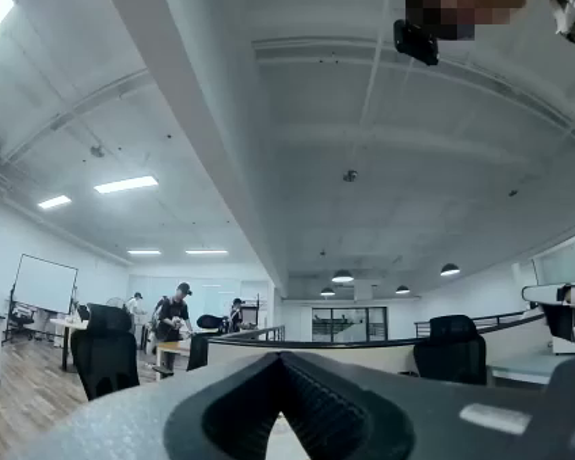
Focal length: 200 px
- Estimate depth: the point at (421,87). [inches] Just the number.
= 80.0
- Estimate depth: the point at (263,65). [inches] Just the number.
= 76.2
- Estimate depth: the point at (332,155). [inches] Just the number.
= 124.2
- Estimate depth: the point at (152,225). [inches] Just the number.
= 204.2
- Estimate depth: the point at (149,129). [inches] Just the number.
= 101.1
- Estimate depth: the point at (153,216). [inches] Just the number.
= 187.7
